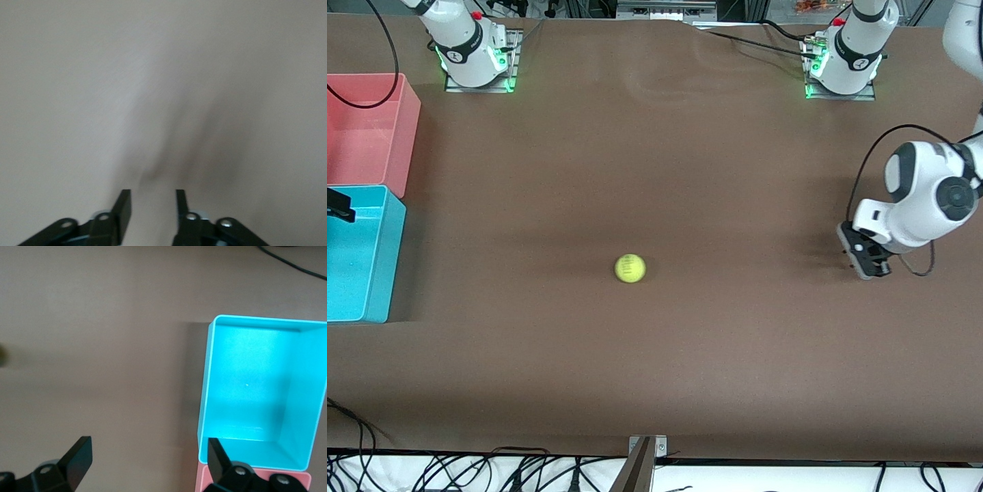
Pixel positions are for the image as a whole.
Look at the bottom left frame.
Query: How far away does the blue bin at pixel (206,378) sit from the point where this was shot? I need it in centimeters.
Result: 42.4 cm
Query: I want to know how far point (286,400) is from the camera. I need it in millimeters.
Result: 507 mm
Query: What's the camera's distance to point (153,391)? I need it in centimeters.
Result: 51.1 cm
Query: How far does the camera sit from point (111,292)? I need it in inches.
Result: 18.5 in
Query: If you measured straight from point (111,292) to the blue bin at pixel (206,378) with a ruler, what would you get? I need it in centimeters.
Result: 30.0 cm
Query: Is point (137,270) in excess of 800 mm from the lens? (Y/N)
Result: N
